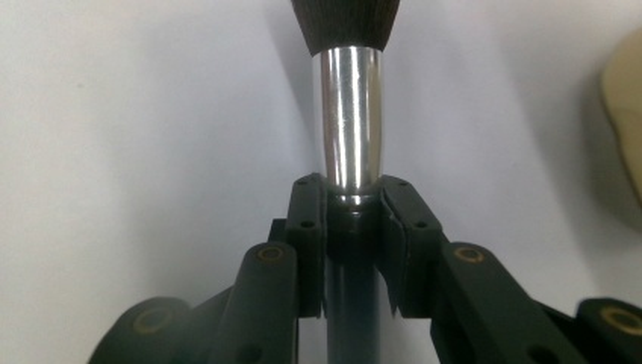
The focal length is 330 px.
depth of the silver ferrule
A. 79 mm
B. 118 mm
C. 53 mm
A
Quick question, how long is the silver ferrule?
A. 37 mm
B. 24 mm
A
What's the silver ferrule's width?
17 mm
